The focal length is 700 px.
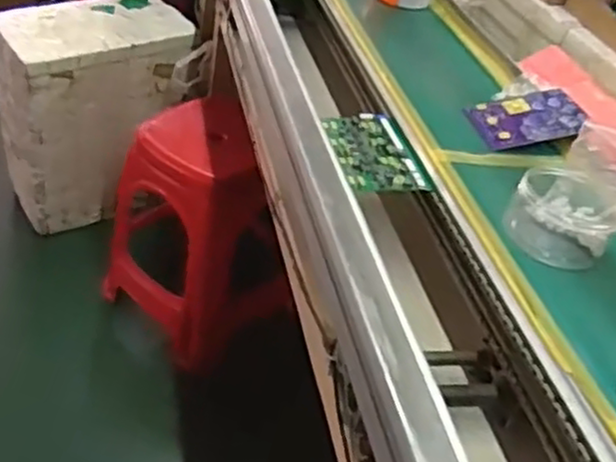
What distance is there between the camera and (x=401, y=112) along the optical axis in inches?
37.77

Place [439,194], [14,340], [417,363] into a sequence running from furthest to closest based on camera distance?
[14,340] > [439,194] > [417,363]

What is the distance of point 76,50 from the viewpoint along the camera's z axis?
146.0cm

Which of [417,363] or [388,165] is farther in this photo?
[388,165]

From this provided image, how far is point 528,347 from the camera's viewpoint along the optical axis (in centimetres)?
66.6

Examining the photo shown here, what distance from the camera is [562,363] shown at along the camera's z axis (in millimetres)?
642

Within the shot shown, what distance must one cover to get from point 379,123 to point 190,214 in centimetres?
55.6

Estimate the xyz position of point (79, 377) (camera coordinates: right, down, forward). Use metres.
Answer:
(-0.475, 0.307, 1.406)

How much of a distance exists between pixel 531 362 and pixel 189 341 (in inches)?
34.92

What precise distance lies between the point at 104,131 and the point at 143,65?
0.190m

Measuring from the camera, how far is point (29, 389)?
1.347 m

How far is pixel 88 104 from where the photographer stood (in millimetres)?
1536

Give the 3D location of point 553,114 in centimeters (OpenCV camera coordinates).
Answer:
(29.3, -14.5, 93.9)

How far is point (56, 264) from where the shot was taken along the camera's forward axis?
1659 mm

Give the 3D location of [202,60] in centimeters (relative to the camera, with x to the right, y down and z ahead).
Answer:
(-24.8, -40.0, 160.7)

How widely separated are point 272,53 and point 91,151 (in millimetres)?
753

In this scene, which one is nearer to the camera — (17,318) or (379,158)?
(379,158)

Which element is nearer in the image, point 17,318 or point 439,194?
point 439,194

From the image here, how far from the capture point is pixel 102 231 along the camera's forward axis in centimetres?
175.4

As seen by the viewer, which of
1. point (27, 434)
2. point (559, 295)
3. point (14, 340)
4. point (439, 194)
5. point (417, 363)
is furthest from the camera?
point (14, 340)

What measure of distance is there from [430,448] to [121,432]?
36.85 inches

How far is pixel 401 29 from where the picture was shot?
1.266m

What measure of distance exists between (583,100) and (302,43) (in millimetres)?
536
